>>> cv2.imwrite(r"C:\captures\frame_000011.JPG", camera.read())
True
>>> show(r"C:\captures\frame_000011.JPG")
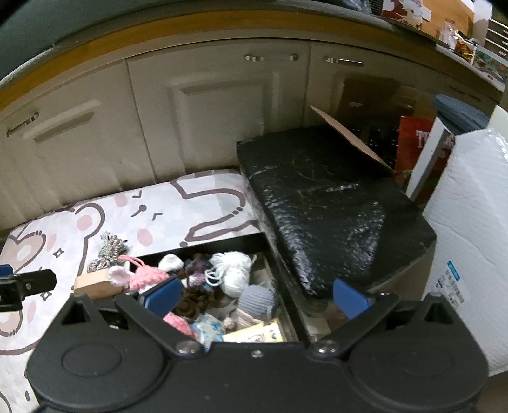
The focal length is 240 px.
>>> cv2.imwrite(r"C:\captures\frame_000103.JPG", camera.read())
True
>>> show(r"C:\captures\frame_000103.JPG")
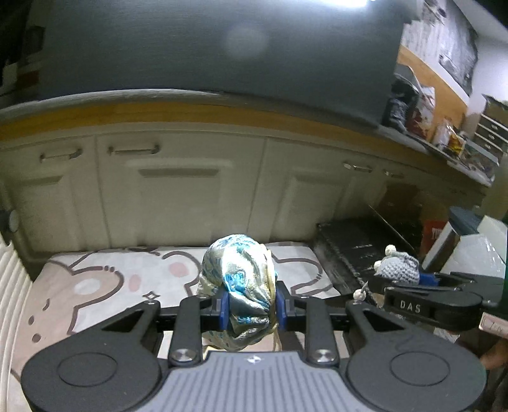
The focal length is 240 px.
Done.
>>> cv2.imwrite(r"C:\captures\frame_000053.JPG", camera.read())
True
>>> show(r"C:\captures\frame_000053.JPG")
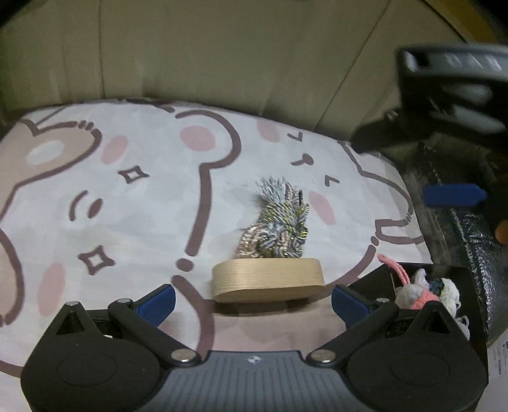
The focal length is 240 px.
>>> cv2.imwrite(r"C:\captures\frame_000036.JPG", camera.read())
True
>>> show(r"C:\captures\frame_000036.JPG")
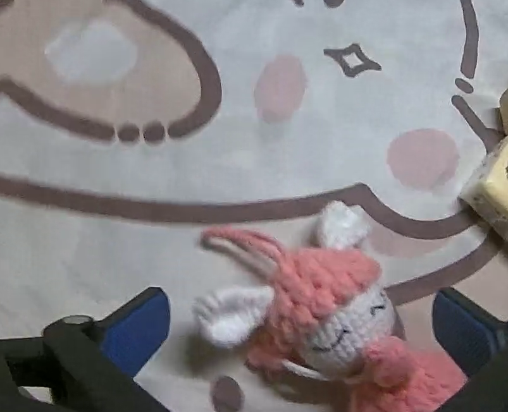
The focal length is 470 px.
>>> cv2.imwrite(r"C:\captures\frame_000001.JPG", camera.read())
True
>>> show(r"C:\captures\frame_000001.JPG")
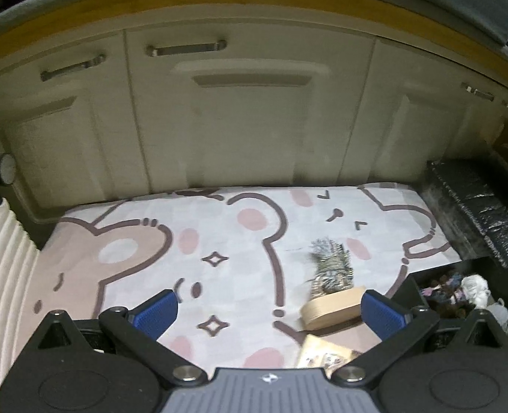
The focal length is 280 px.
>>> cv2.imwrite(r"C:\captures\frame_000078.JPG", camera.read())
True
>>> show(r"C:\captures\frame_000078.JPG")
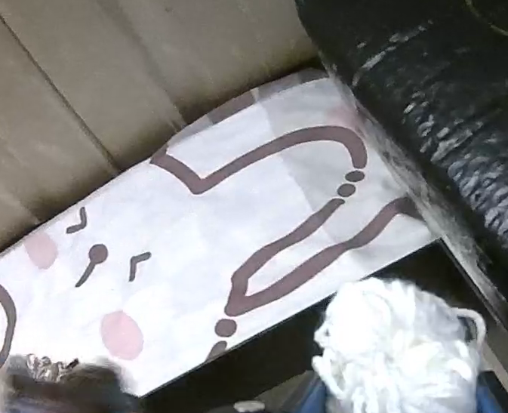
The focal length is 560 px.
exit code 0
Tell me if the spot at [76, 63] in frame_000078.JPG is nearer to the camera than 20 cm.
no
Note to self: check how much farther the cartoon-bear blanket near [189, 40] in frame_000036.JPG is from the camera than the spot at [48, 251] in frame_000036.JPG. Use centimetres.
5.3
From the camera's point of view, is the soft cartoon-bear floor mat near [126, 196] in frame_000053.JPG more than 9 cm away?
yes
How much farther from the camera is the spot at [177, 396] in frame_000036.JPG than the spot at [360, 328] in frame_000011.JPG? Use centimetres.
14.5
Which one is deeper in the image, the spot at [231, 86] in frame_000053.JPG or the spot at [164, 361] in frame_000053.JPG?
spot at [231, 86] in frame_000053.JPG
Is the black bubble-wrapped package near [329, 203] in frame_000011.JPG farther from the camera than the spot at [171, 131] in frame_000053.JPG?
yes
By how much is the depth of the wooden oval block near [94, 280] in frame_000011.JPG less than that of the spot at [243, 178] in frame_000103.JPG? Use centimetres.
22.8
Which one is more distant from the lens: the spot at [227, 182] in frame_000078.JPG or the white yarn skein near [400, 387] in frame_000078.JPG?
spot at [227, 182] in frame_000078.JPG
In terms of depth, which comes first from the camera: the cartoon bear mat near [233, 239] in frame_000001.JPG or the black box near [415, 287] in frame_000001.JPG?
black box
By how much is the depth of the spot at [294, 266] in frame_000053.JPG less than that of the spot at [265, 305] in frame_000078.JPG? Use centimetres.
15.8
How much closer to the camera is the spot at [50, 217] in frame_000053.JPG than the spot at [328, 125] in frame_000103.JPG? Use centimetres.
27.5
